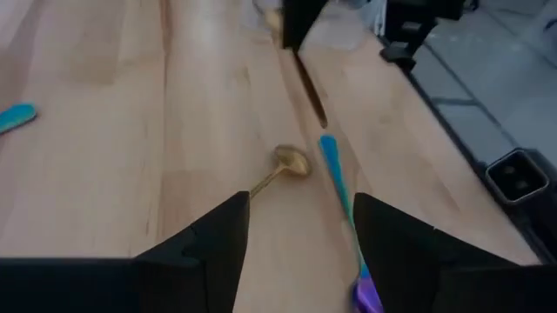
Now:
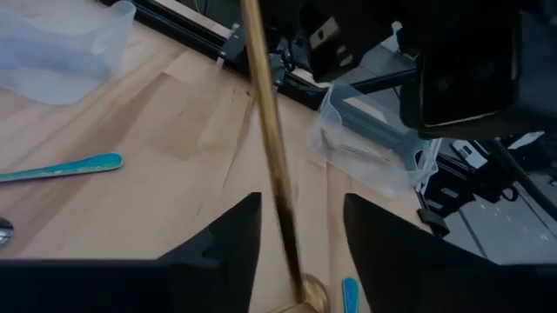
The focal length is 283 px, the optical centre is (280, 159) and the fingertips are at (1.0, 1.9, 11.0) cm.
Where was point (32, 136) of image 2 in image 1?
out of view
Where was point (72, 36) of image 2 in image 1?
out of view
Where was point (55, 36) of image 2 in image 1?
out of view
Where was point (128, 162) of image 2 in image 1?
[43, 108]
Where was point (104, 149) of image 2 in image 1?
[9, 103]
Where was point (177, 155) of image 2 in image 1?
[98, 81]
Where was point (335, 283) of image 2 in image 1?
[312, 146]
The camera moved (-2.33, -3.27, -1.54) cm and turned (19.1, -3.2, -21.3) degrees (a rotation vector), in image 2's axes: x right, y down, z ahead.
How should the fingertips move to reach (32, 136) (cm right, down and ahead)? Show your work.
Same point in image 1: out of view, so can't triangulate
Estimated depth ≈ 24.6 cm
Right of the camera ≈ -21.9 cm
Down from the camera ≈ -2.0 cm
Offset = (right, down, depth) - fingertips = (-21.9, -2.0, 24.6) - (1.0, 1.9, 11.0) = (-22.9, -3.9, 13.6) cm
Between the fingers? no
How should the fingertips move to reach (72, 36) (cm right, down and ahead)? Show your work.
Same point in image 1: out of view, so can't triangulate
Estimated depth ≈ 24.1 cm
Right of the camera ≈ -18.0 cm
Down from the camera ≈ -10.6 cm
Offset = (right, down, depth) - fingertips = (-18.0, -10.6, 24.1) - (1.0, 1.9, 11.0) = (-19.0, -12.5, 13.1) cm
Between the fingers? no
